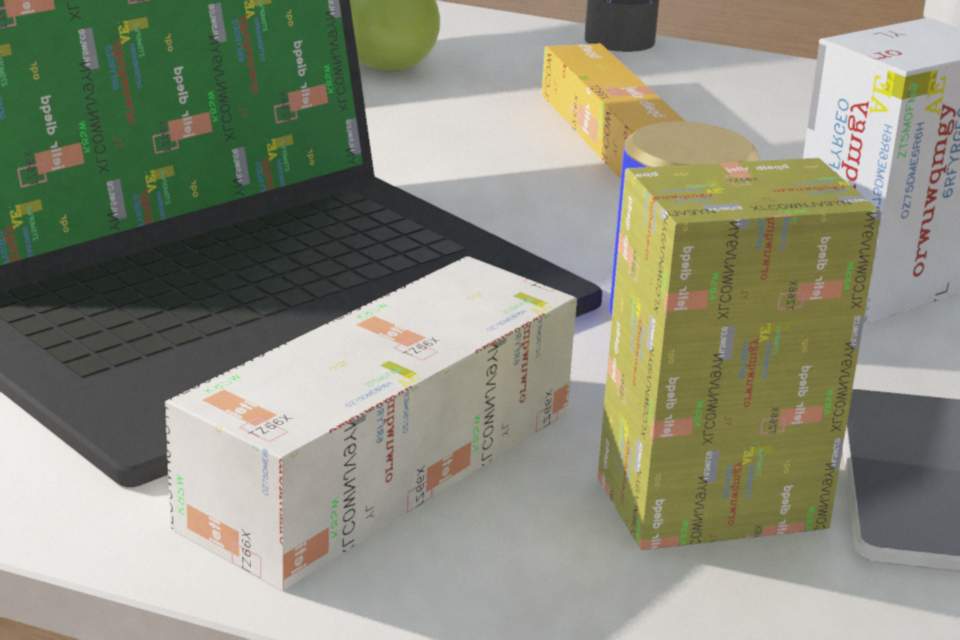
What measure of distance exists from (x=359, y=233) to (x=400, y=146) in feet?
0.592

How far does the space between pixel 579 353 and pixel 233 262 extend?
212 millimetres

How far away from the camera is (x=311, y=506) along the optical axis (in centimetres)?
75.1

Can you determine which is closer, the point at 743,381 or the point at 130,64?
the point at 743,381

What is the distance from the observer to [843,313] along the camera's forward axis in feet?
2.507

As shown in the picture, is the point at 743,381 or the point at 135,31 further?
the point at 135,31

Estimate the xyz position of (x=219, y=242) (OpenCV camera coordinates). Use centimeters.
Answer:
(-15.6, -4.6, 104.4)

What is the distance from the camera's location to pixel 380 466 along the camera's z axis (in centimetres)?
78.3

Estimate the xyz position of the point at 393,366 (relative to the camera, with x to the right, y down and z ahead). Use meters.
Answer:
(-0.040, 0.021, 0.799)

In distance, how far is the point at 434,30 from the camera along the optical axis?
1353mm

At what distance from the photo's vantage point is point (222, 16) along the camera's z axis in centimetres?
105.8

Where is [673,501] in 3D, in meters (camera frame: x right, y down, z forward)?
(0.087, 0.082, 0.787)

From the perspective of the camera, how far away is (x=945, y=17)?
1.270m

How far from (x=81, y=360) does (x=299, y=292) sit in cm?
13.8

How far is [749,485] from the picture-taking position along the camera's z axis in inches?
31.27

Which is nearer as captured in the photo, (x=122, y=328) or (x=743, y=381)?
(x=743, y=381)

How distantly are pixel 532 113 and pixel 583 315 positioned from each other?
0.334 meters

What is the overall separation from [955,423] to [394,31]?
0.598m

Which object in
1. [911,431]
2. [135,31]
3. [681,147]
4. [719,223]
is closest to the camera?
[719,223]

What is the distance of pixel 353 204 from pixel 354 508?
0.361 meters

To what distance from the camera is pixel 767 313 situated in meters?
0.754

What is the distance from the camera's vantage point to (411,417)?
79.0 cm

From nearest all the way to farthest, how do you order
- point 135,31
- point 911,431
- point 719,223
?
point 719,223, point 911,431, point 135,31
